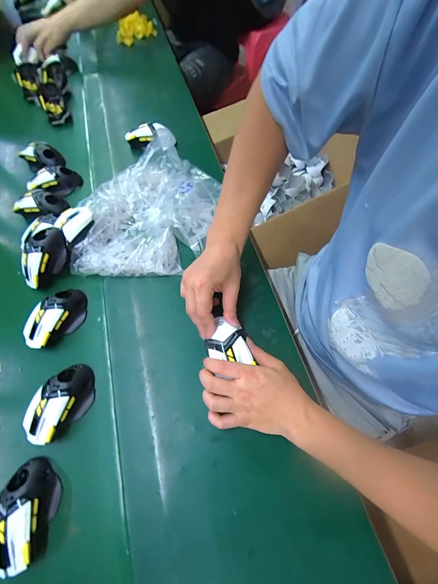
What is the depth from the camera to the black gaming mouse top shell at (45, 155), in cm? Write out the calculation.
Edges: (19, 157), (63, 157)
True span across the line of sight ≈ 11.1 cm
Span in the image = 63 − 19 = 44 px
Focal length ≈ 240 px
Depth = focal length × true span ÷ span in the image = 240 × 11.1 ÷ 44 = 60.5 cm
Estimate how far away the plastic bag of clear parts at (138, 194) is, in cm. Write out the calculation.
Edges: (78, 205), (216, 205)
True span across the line of sight ≈ 26.7 cm
Span in the image = 216 − 78 = 138 px
Depth = focal length × true span ÷ span in the image = 240 × 26.7 ÷ 138 = 46.4 cm
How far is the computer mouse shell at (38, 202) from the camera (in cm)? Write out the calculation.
Edges: (13, 210), (68, 202)
True span across the line of sight ≈ 12.4 cm
Span in the image = √((68 − 13)² + (210 − 202)²) = 56 px
Depth = focal length × true span ÷ span in the image = 240 × 12.4 ÷ 56 = 53.1 cm
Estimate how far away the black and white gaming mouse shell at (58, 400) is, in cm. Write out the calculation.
Edges: (25, 435), (93, 371)
True span across the line of sight ≈ 14.2 cm
Span in the image = √((93 − 25)² + (435 − 371)²) = 93 px
Depth = focal length × true span ÷ span in the image = 240 × 14.2 ÷ 93 = 36.6 cm
